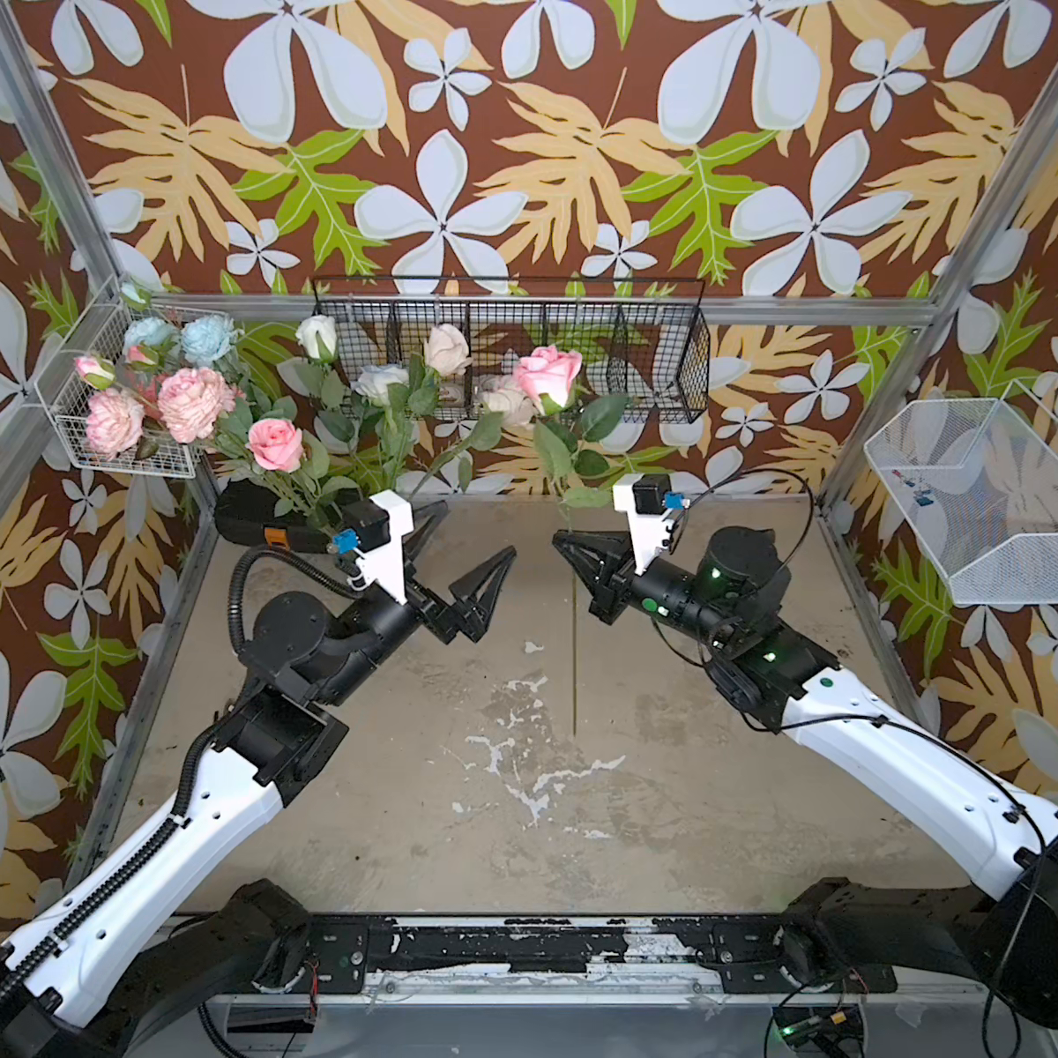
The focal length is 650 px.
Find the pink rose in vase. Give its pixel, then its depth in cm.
(279, 445), 64.7 cm
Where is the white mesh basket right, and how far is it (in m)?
(1006, 510), 0.834 m
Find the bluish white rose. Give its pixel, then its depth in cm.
(373, 381), 81.6 cm
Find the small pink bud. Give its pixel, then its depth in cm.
(95, 371), 58.4 cm
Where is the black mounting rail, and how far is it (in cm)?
(322, 953), 75.5 cm
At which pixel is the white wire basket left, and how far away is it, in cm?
(134, 389), 63.4 cm
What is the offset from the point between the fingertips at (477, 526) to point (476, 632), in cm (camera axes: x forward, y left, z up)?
-4.2, 0.0, -9.4
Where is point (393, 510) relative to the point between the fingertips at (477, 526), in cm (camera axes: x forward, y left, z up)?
-9.4, 6.5, 0.7
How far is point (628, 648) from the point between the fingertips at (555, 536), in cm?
14.0
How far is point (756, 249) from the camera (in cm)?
90.5
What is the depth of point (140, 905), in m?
0.425
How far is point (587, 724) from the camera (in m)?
0.947
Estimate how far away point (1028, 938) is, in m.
0.411
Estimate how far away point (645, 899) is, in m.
0.815
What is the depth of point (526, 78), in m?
0.742
